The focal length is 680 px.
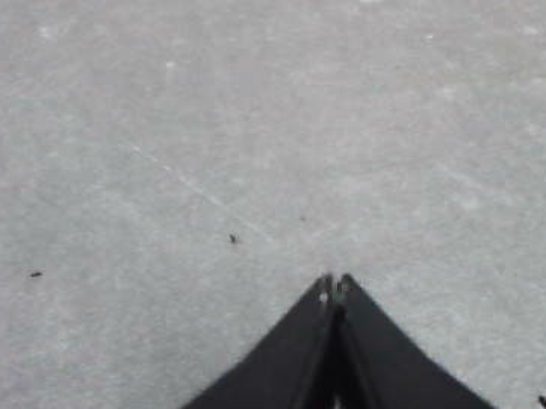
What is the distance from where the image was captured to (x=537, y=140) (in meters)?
0.30

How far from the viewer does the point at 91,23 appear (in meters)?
0.41

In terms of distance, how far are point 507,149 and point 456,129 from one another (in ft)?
0.08

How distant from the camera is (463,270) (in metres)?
0.25

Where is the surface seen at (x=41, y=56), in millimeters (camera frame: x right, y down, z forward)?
(-126, -81, 387)

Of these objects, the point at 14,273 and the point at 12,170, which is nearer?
the point at 14,273

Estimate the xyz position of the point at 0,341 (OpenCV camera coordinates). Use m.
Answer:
(-0.091, 0.046, 0.246)

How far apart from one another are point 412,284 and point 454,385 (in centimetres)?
15.7

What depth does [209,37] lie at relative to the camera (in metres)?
0.39

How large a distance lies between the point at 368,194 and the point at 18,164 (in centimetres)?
15.6

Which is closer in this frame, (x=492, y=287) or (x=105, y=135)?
(x=492, y=287)

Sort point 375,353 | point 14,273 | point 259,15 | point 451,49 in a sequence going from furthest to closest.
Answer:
1. point 259,15
2. point 451,49
3. point 14,273
4. point 375,353

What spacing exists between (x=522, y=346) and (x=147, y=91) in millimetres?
221

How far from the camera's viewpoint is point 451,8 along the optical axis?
391mm

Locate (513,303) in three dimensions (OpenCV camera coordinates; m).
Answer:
(0.083, 0.034, 0.233)

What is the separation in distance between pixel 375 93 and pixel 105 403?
0.623ft

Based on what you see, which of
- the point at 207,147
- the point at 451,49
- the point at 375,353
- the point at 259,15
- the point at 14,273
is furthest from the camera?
the point at 259,15

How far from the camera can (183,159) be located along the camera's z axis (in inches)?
12.17

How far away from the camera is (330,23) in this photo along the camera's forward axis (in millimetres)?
388

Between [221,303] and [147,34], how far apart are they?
0.21 meters

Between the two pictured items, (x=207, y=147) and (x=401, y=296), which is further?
(x=207, y=147)

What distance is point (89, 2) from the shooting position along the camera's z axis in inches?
17.01

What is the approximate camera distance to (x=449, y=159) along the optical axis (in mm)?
292
